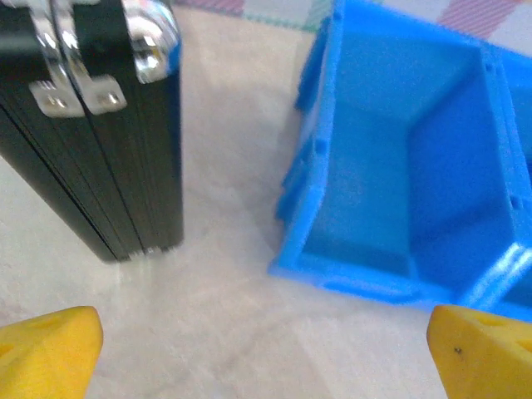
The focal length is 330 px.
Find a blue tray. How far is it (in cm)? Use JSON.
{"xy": [405, 205], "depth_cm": 33.8}
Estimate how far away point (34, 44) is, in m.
0.08
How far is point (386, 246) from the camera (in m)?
0.31
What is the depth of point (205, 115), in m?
0.34
